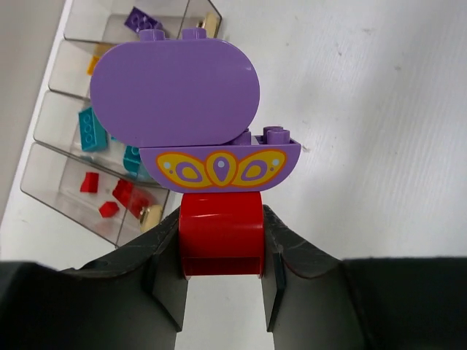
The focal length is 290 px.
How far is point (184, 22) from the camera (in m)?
0.320
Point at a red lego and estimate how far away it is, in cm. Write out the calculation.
Position in the image: (90, 184)
Edge pixels: (88, 192), (90, 172)
Span in the image = √((90 − 88)² + (192 − 172)²) = 20 px
Physical span ≈ 3.1 cm
Distance = focal length × physical span / span in the image = 290 × 3.1 / 20 = 45.0 cm
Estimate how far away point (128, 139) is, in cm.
11.1
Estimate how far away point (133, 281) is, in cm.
6.4
